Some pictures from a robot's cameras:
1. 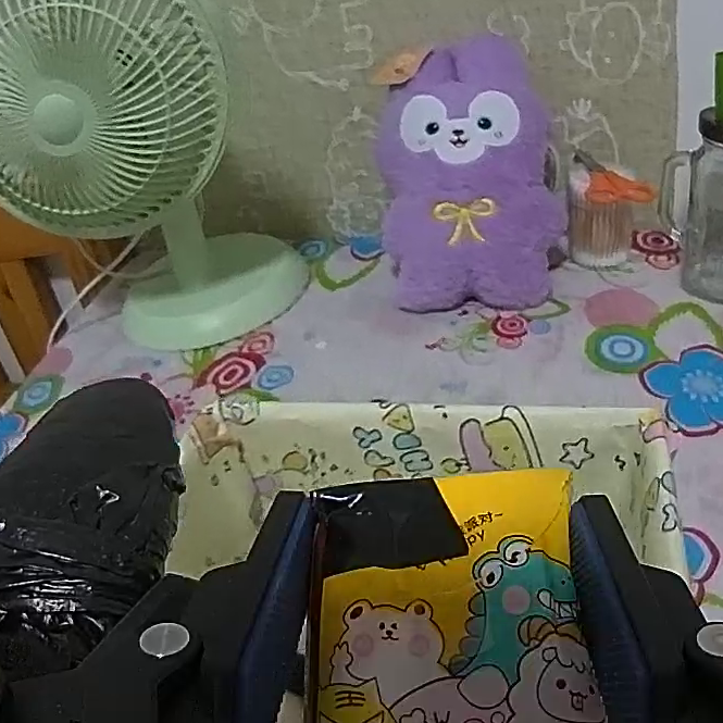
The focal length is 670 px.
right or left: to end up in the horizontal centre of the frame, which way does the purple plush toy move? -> Left.
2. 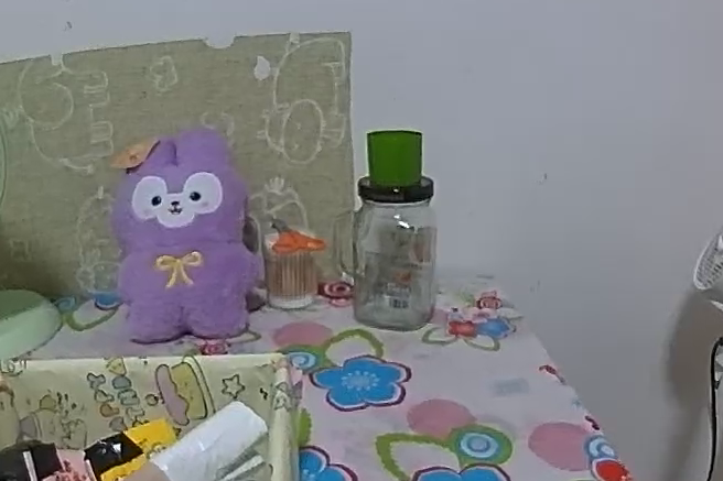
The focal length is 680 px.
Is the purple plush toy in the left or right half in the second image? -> Left.
